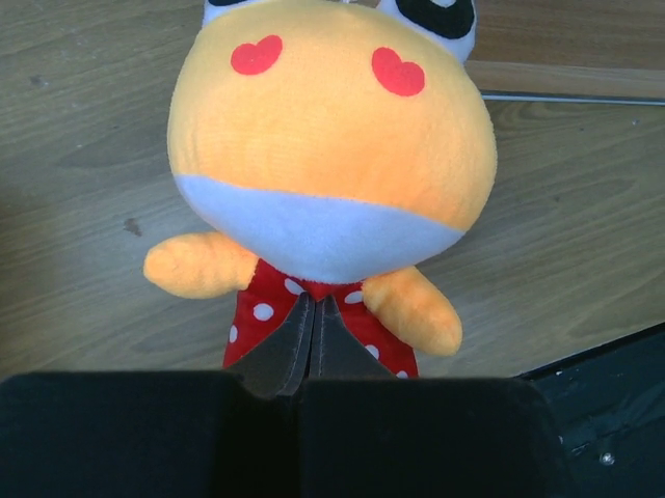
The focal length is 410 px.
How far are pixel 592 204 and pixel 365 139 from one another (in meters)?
0.273

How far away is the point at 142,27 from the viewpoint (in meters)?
0.275

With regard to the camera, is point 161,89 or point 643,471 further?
point 643,471

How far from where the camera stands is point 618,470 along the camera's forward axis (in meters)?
0.312

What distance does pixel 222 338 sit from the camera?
28.5 centimetres

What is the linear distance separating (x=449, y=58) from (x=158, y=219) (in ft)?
0.728

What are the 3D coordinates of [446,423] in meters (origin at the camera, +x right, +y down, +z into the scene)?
(0.009, 0.013, 0.031)

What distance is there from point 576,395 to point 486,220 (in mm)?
154

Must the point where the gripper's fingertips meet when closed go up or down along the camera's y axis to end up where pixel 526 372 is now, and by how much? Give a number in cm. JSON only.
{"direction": "down", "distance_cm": 7.2}

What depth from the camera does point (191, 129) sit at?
0.387 ft

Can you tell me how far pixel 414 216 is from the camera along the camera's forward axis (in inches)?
4.65

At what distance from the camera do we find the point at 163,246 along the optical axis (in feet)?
0.455

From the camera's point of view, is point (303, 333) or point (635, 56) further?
point (635, 56)

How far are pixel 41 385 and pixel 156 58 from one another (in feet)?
0.981

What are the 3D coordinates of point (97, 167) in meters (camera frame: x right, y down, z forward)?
(-0.162, -0.059, 0.274)

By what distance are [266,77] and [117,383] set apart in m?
0.096

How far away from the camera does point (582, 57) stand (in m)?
0.292

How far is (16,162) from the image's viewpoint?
27.0 cm

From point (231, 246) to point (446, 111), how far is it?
8.2cm

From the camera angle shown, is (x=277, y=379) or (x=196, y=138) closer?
(x=277, y=379)

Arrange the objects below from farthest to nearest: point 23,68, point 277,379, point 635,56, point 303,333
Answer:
point 635,56, point 23,68, point 303,333, point 277,379

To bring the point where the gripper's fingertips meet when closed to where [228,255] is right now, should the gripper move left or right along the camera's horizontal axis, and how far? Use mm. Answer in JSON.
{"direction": "left", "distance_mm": 31}

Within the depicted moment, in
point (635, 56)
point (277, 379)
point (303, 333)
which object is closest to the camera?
point (277, 379)

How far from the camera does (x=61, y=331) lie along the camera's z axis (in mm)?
275

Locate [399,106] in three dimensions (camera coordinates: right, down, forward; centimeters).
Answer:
(1.7, -4.0, 11.0)

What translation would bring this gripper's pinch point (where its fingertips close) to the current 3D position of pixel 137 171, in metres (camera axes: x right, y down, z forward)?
(-0.129, -0.075, 0.128)

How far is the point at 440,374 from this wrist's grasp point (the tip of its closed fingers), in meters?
0.187
